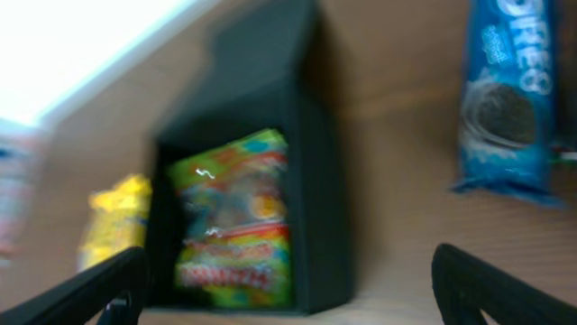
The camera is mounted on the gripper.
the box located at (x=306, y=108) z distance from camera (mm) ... 252
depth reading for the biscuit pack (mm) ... 179
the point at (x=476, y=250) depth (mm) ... 201
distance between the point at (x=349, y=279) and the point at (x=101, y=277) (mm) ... 201
